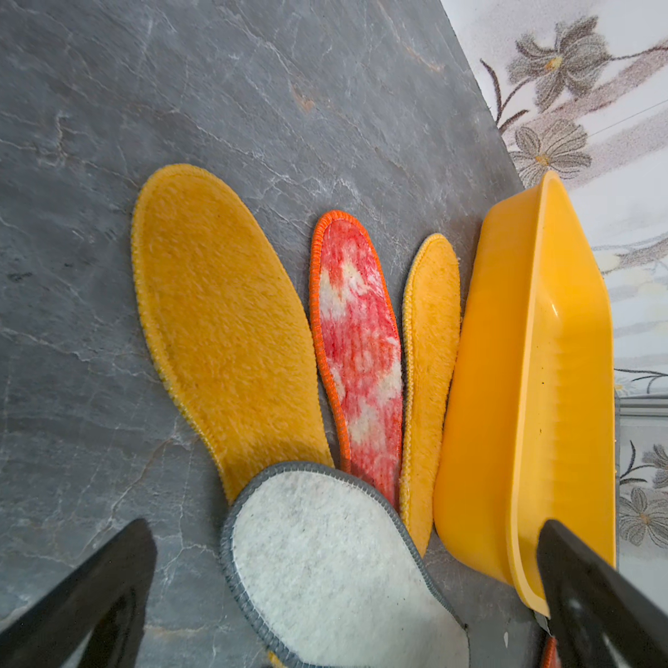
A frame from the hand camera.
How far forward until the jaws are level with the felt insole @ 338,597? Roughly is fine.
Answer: 5 cm
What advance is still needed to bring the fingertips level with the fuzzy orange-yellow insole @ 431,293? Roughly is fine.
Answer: 22 cm
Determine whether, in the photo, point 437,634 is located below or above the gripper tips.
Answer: below
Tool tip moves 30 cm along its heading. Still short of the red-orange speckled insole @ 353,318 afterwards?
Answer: nope
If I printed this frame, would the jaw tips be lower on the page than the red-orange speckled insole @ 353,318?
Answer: yep
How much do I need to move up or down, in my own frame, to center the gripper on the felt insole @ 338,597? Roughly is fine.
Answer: down: 10 cm
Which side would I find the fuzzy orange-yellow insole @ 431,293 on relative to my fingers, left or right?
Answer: right
